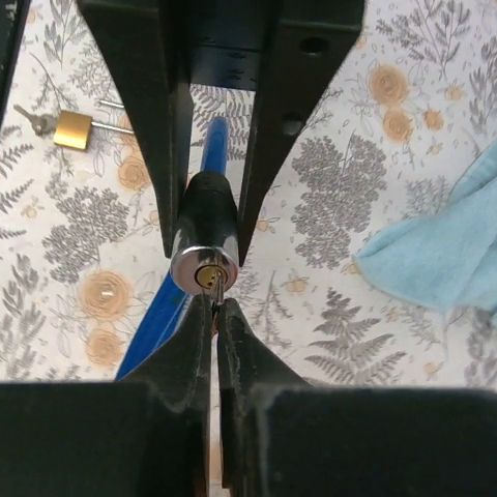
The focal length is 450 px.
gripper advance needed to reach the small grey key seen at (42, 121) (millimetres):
238
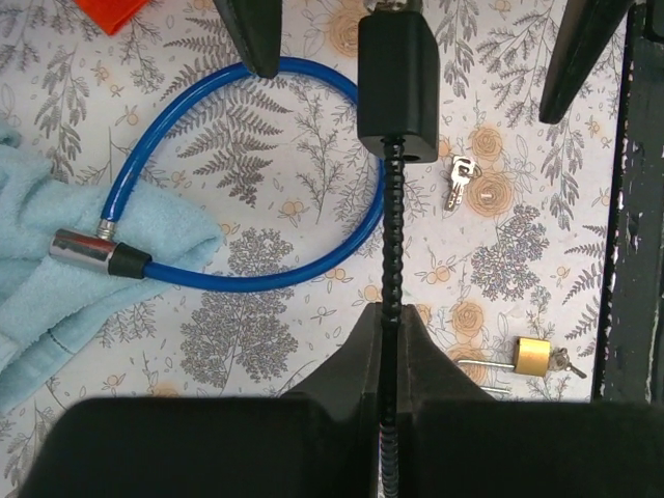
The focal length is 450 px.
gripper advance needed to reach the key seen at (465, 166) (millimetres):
206
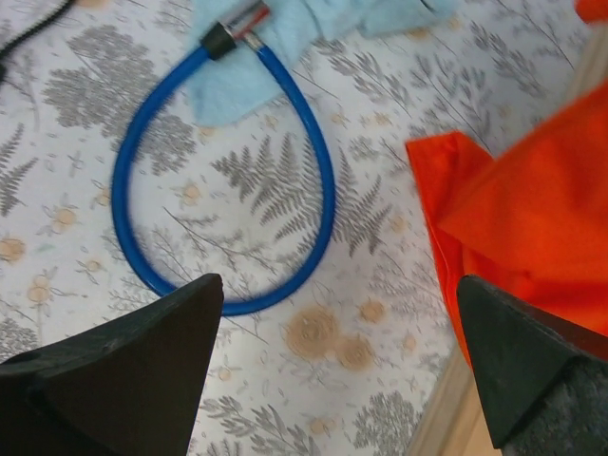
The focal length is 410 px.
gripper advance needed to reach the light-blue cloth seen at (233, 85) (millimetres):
221
